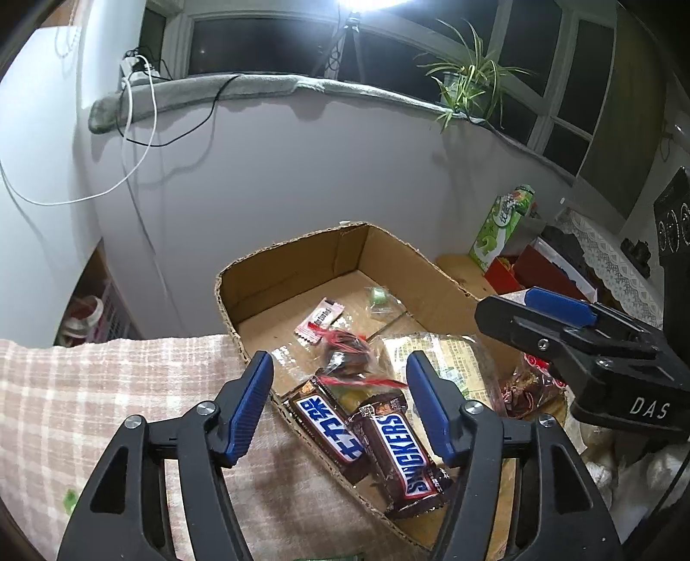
depth of the small pink-and-white sachet at (320, 320): 22.5 cm
point (290, 79) depth from viewpoint: 36.0 cm
range the small pink-and-white sachet at (320, 320) to the small green sweet at (378, 297): 6.3 cm
